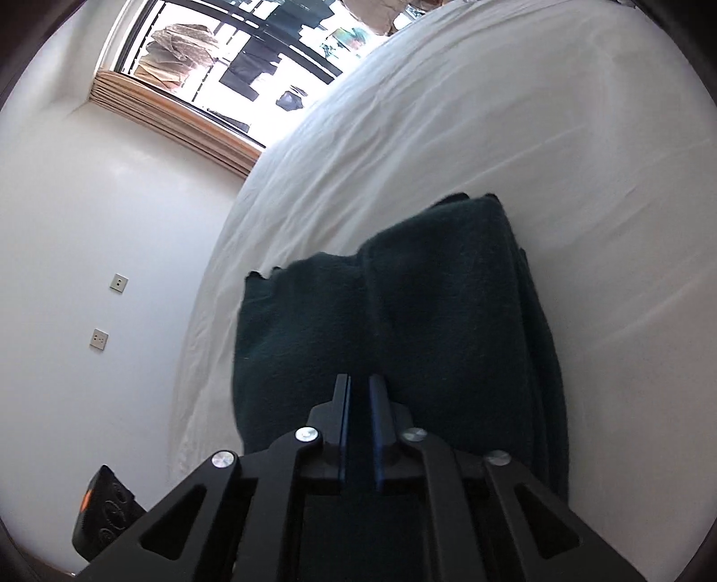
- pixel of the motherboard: not in view
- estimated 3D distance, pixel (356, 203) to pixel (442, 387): 20 cm
